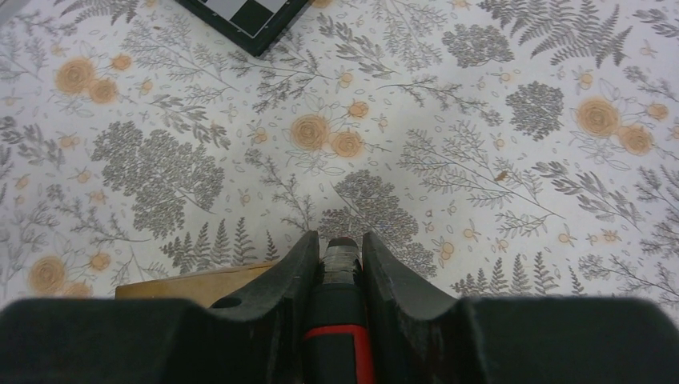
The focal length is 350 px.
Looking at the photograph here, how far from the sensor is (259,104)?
368mm

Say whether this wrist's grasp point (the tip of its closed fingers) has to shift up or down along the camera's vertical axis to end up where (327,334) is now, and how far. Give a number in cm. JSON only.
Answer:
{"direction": "down", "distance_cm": 1.9}

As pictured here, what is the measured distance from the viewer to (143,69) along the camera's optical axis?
1.263 ft

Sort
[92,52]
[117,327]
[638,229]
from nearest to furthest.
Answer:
1. [117,327]
2. [638,229]
3. [92,52]

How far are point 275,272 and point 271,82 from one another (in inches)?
12.40

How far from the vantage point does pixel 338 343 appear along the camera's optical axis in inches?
3.63

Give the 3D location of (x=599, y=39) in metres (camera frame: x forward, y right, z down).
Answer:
(0.358, 0.268, -0.164)

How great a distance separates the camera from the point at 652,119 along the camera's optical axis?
0.339 metres

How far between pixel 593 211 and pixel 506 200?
0.268ft

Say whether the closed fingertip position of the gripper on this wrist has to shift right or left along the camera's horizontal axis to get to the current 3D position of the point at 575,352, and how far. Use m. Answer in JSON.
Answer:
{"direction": "right", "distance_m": 0.022}

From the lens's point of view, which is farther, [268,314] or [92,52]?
[92,52]

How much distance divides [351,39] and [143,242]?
30.5 centimetres

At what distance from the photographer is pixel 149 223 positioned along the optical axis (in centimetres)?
35.1

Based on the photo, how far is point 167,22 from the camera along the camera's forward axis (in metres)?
0.394

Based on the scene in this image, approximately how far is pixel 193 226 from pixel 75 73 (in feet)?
0.766

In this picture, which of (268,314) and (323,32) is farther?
(323,32)

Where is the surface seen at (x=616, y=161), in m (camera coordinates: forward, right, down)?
(0.333, 0.267, -0.034)

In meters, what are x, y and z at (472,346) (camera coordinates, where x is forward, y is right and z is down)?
(0.036, 0.014, 0.016)

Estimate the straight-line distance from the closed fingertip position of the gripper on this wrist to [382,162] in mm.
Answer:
209

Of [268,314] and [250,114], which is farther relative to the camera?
[250,114]

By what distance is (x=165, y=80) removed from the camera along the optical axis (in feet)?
1.249

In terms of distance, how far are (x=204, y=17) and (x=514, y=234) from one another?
0.390 m

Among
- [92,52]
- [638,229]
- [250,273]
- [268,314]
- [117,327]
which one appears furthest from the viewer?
[92,52]

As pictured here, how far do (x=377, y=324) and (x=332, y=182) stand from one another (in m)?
0.259

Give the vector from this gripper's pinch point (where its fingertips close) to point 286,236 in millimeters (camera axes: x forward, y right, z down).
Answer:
(191, -55, 21)

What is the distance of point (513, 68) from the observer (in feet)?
1.174

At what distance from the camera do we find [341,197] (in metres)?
0.344
